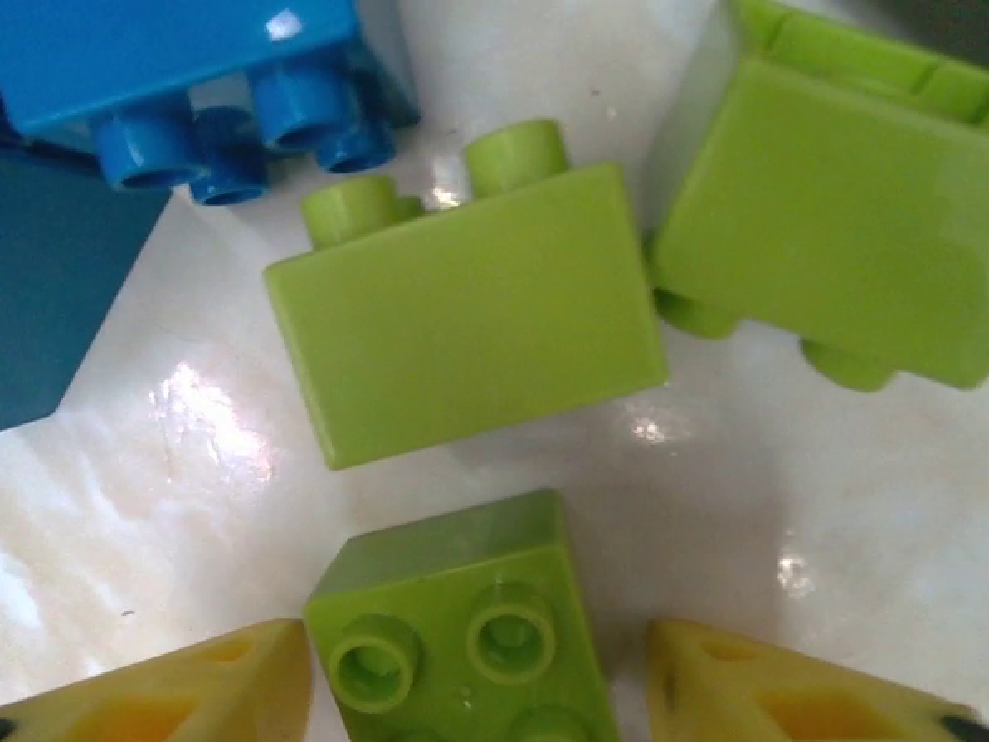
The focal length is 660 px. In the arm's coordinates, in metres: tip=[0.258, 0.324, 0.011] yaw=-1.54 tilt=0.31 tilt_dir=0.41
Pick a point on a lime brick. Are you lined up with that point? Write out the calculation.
Lime brick: at (447, 626)
Spot straight below the gripper: (475, 652)
Error right in the image ≈ -0.002 m
Error up in the image ≈ 0.013 m
Image right, in the arm's axes = (cos(yaw), sin(yaw)) = (cos(-1.54), sin(-1.54)) = (0.031, -1.000)
Image up, in the arm's axes = (-sin(yaw), cos(yaw)) = (1.000, 0.031)
Move = error right · image right + error up · image up = -0.002 · (0.031, -1.000) + 0.013 · (1.000, 0.031) = (0.013, 0.002) m
Target = tip + move = (0.258, 0.324) + (0.013, 0.002) = (0.271, 0.326) m
Length of the move = √(0.013² + 0.002²) = 0.013 m
Lined up (within 0.02 m)? 0.013 < 0.02, so yes
